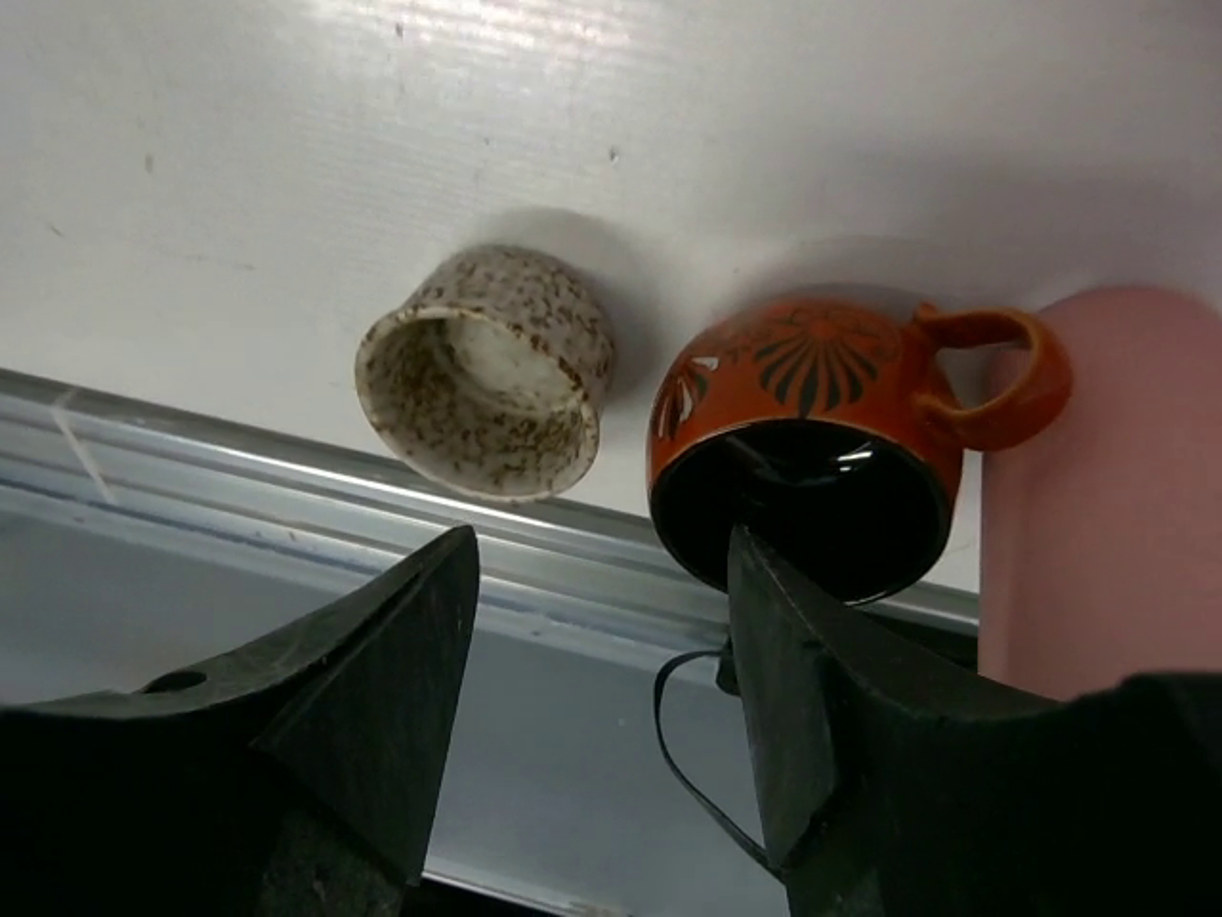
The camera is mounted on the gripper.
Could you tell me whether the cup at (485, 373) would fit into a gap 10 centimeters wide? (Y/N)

Y

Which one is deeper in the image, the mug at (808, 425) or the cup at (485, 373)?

the cup

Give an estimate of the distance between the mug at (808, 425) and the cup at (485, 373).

12 centimeters

